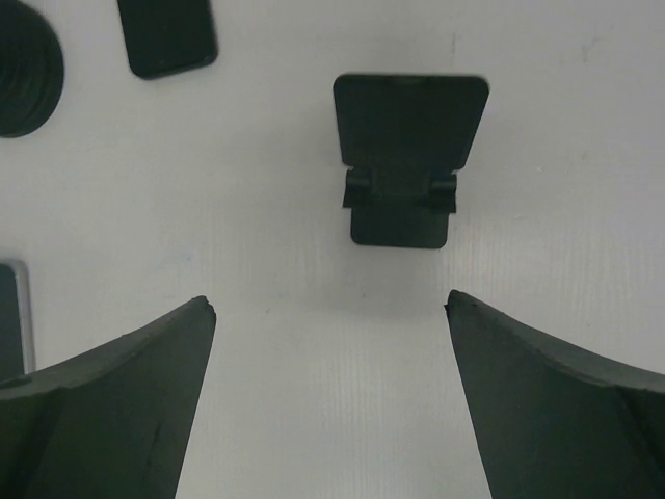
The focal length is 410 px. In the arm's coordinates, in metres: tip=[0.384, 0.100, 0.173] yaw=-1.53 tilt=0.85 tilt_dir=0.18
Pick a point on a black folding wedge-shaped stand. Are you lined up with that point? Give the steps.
Black folding wedge-shaped stand: at (407, 127)
Going straight down, the gripper lands at: (365, 268)
Offset right in the picture ≈ 0.029 m
Offset up in the picture ≈ 0.077 m
Picture right, in the arm's axes = (cos(yaw), sin(yaw)) = (cos(-1.53), sin(-1.53)) = (0.041, -0.999)
Picture up, in the arm's axes = (-sin(yaw), cos(yaw)) = (0.999, 0.041)
Move = offset right × picture right + offset up × picture up = 0.029 × (0.041, -0.999) + 0.077 × (0.999, 0.041) = (0.078, -0.026) m
Goal = tip + move = (0.384, 0.100) + (0.078, -0.026) = (0.462, 0.074) m
Distance to move = √(0.078² + (-0.026)²) = 0.082 m
Lined up (within 0.02 m)? 0.082 ≥ 0.02, so no
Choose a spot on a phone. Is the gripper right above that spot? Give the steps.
Phone: at (169, 33)
Going straight down, the gripper lands at: (365, 268)
Offset right in the picture ≈ -0.148 m
Offset up in the picture ≈ 0.180 m
Picture right, in the arm's axes = (cos(yaw), sin(yaw)) = (cos(-1.53), sin(-1.53)) = (0.041, -0.999)
Picture up, in the arm's axes = (-sin(yaw), cos(yaw)) = (0.999, 0.041)
Move = offset right × picture right + offset up × picture up = -0.148 × (0.041, -0.999) + 0.180 × (0.999, 0.041) = (0.174, 0.155) m
Goal = tip + move = (0.384, 0.100) + (0.174, 0.155) = (0.558, 0.255) m
Distance to move = √(0.174² + 0.155²) = 0.233 m
Lined up (within 0.02 m)? 0.233 ≥ 0.02, so no
